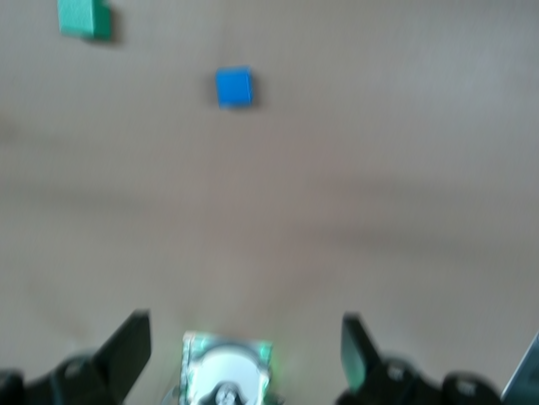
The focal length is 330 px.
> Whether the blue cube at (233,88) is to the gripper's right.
no
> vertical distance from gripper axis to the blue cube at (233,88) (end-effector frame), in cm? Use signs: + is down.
-19.3
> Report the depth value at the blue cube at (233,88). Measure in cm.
48.6
